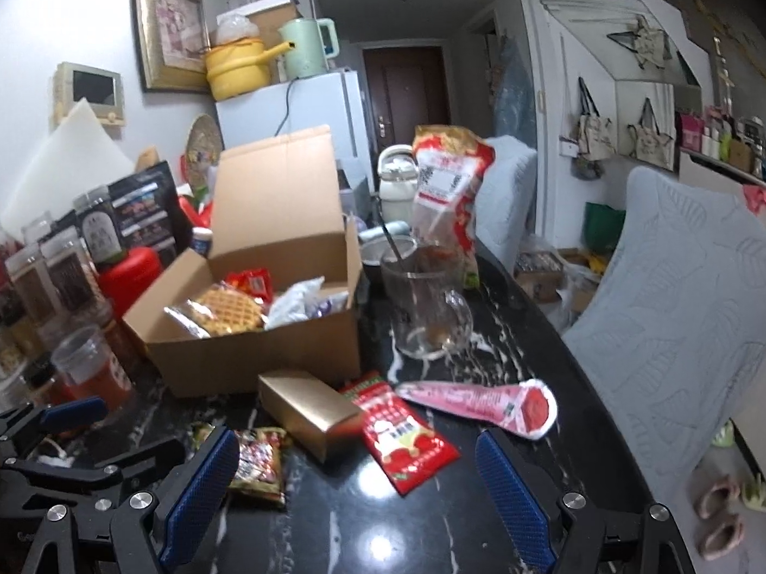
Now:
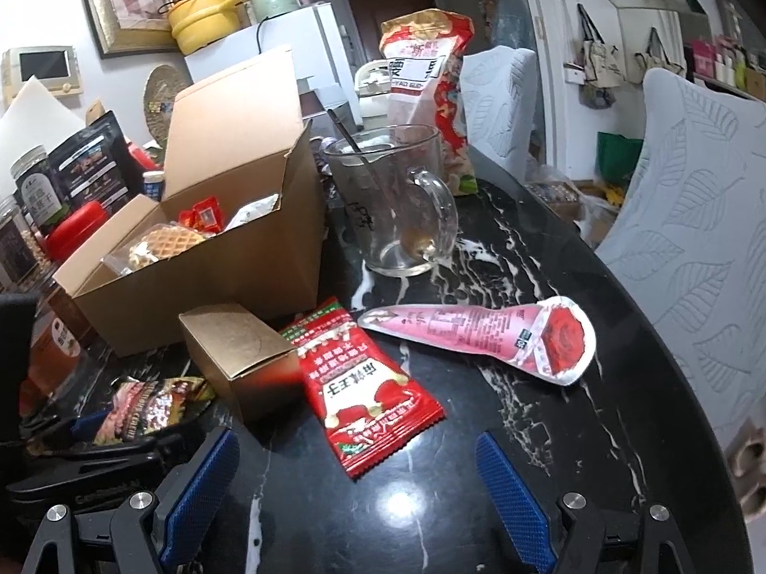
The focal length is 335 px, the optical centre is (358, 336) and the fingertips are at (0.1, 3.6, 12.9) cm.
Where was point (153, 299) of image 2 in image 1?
[223, 357]
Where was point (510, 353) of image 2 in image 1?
[500, 418]
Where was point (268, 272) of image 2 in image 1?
[330, 350]
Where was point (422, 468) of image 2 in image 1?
[446, 489]
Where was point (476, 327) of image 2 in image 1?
[478, 400]
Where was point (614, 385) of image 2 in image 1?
[567, 440]
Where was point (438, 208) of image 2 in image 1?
[461, 321]
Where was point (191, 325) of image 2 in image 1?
[276, 387]
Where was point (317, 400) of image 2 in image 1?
[374, 444]
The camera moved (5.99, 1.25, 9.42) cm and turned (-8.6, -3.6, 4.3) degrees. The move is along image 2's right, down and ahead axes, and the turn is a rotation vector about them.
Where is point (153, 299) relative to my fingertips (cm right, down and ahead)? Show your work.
Same point in image 1: (223, 357)
Lens distortion: too large to triangulate
Depth by eye: about 23.9 cm
Right of the camera: about -17.0 cm
Down from the camera: about -3.1 cm
From the fingertips = (right, down, depth) - fingertips = (-17.0, -3.1, 23.9) - (0.1, 3.6, 12.9) = (-17.1, -6.7, 11.0) cm
Between the fingers? no
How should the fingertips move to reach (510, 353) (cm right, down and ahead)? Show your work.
Same point in image 1: (500, 418)
Lens distortion: too large to triangulate
Depth by eye: about 17.8 cm
Right of the camera: about 8.7 cm
Down from the camera: about 1.0 cm
From the fingertips = (right, down, depth) - fingertips = (8.7, 1.0, 17.8) - (0.1, 3.6, 12.9) = (8.6, -2.6, 4.9) cm
Between the fingers? no
